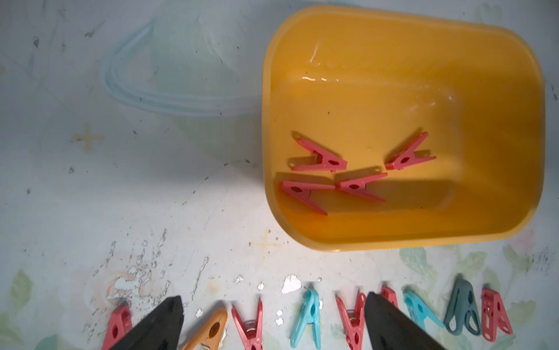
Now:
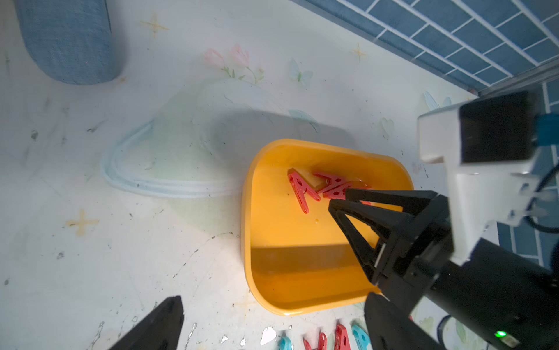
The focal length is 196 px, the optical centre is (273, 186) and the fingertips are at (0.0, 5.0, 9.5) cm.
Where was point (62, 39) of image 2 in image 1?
out of view
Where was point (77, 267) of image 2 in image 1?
[87, 184]
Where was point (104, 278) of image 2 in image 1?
[113, 197]
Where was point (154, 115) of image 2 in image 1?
[155, 14]
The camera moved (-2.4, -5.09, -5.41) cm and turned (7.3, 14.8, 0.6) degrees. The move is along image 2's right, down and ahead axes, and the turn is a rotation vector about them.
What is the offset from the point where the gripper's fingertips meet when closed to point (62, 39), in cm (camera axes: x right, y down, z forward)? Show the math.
In image 1: out of view, so can't triangulate
Depth: about 16.6 cm
Right of the camera: about -17.8 cm
Down from the camera: about -11.7 cm
Offset = (right, down, depth) - fingertips = (-17.8, -11.7, 16.6) - (0.0, 5.0, 9.5) = (-17.8, -16.7, 7.1) cm
Would the fingertips close on that exact spot? no
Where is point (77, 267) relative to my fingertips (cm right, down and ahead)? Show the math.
In image 1: (87, 184)
Lens distortion: small
Corrected for the turn = (87, 184) rotated by (-7.3, -14.8, -0.6) degrees = (-47, 216)
Shift in x = -47 - 77 = -124 px
Pixels from centre = -47 - 273 = -320 px
Depth = (focal length * move right - pixels from centre * move ahead) / shift = (196 * (-2.4) - (-320) * (-5.41)) / (-124) = (-470.4 - 1731.2) / (-124) = -2201.6 / (-124) = 17.8 cm
Right of the camera: about -17.9 cm
Down from the camera: about 6.9 cm
Offset = (right, down, depth) - fingertips = (-17.9, 6.9, 17.8) - (0.0, 5.0, 9.5) = (-17.9, 1.9, 8.3) cm
Would the fingertips close on that exact spot? no
